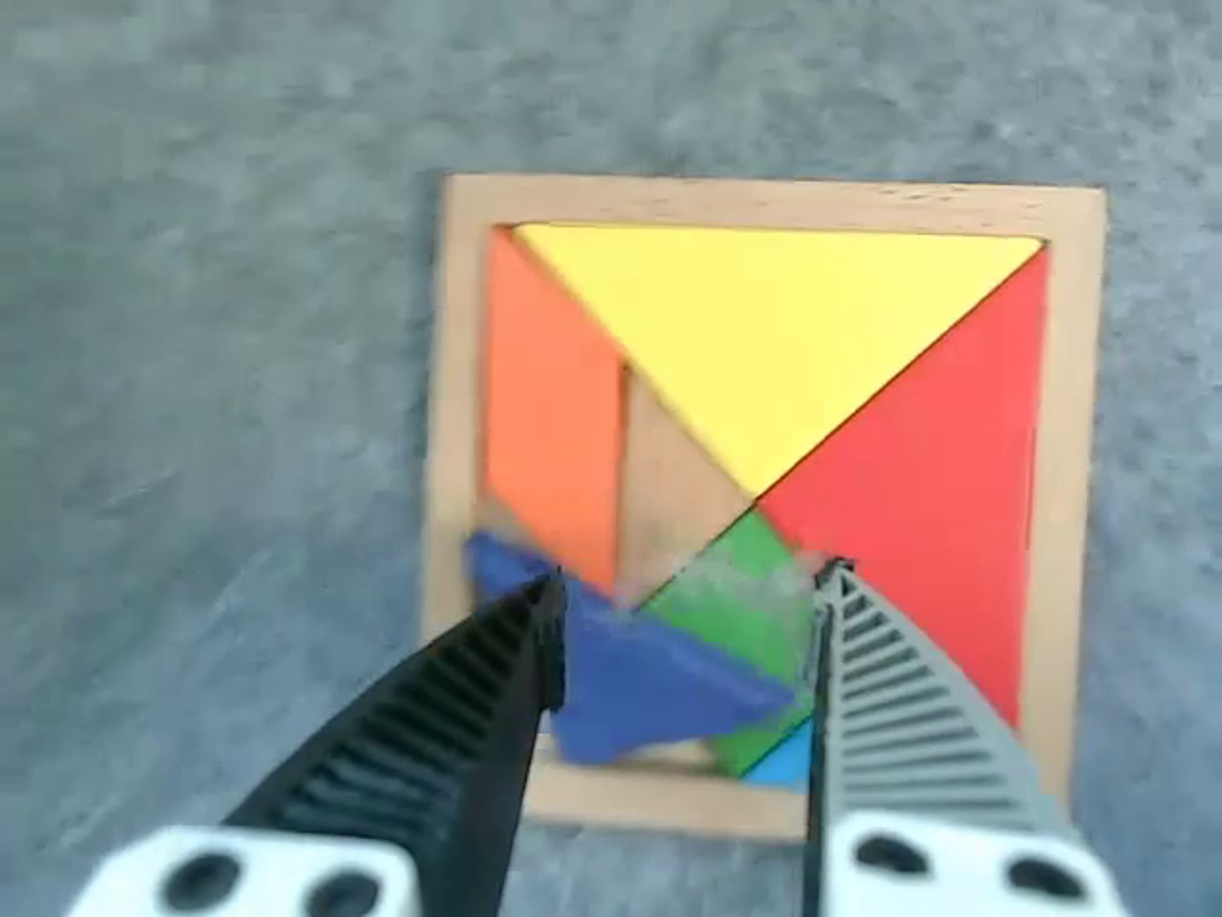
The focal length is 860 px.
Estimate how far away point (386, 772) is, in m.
0.088
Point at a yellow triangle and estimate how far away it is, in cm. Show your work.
Location: (766, 333)
Opposite edges: (769, 484), (778, 232)
Apparent size = √((778 − 769)² + (484 − 232)²) = 252 px
Real size ≈ 4.8 cm
Distance = focal length × real size ÷ apparent size = 860 × 4.8 ÷ 252 = 16.4 cm
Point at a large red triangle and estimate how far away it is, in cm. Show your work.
Location: (913, 491)
Opposite edges: (791, 471), (1029, 487)
Apparent size = √((1029 − 791)² + (487 − 471)²) = 239 px
Real size ≈ 4.2 cm
Distance = focal length × real size ÷ apparent size = 860 × 4.2 ÷ 239 = 15.1 cm
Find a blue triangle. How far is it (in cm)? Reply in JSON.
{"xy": [646, 682], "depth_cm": 16.3}
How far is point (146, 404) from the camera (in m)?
0.182
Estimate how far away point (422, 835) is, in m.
0.080
